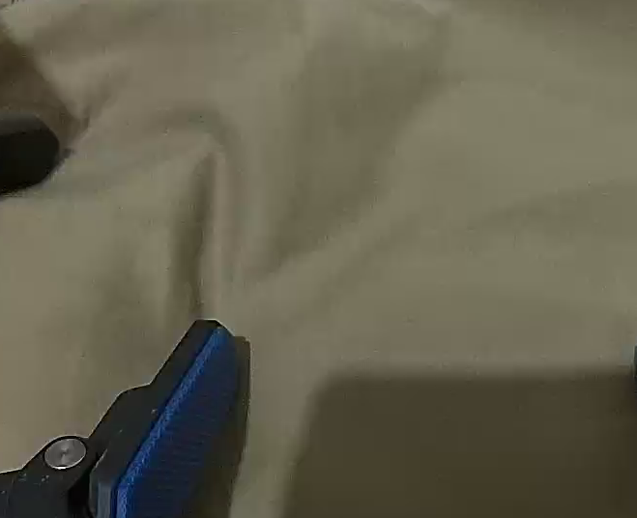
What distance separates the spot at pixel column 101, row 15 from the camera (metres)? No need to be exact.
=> 0.15 metres
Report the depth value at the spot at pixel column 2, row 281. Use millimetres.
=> 132 millimetres
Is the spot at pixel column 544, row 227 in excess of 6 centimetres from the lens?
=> yes
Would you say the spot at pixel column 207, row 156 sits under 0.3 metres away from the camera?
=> yes
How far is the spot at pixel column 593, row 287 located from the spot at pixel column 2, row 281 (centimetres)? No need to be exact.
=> 14 centimetres
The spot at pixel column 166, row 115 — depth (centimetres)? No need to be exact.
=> 14 centimetres
